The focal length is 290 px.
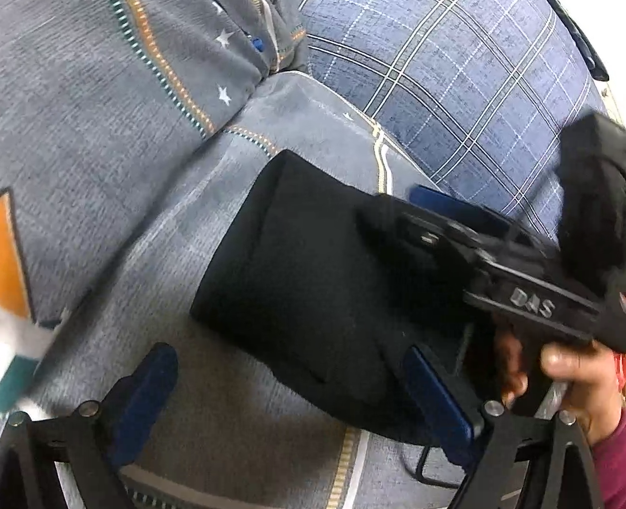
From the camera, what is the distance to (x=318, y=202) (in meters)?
0.156

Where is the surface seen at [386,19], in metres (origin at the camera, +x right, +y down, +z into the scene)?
(0.104, -0.312, 0.288)

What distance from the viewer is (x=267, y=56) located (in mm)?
248

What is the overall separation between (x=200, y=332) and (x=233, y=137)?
132 mm

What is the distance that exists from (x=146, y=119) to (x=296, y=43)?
0.947 ft

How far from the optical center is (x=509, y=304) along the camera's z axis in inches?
3.93

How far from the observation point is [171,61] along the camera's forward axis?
0.112 meters

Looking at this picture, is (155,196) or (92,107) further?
(155,196)

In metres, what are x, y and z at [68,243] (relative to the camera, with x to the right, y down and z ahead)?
(-0.076, -0.004, 0.068)

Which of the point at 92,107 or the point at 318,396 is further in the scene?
the point at 318,396

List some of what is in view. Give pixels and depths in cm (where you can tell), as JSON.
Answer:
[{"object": "grey bed", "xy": [247, 442], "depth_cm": 10.3}, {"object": "black pants", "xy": [319, 285]}]

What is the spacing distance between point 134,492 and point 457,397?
0.120 metres

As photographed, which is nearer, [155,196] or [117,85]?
[117,85]

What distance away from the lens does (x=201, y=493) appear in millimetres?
81

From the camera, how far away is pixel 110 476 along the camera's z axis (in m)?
0.038

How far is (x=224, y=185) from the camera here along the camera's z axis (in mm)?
159

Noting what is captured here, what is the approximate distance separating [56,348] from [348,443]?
5.64 inches

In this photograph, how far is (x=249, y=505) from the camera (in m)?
0.088
